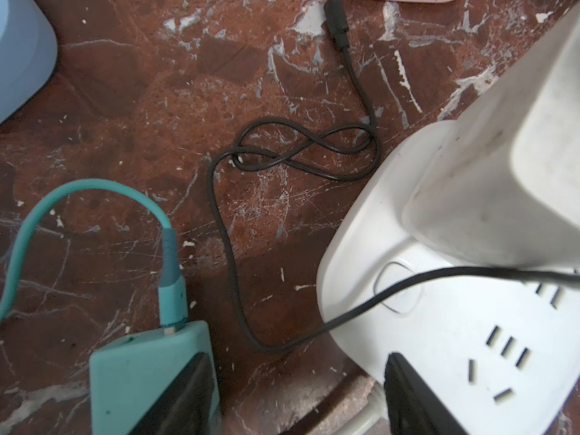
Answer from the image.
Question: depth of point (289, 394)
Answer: 5.4 inches.

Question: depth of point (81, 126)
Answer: 5.6 inches.

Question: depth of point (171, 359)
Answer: 4.4 inches.

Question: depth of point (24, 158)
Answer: 5.6 inches.

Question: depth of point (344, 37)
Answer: 5.4 inches.

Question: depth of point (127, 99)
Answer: 5.6 inches.

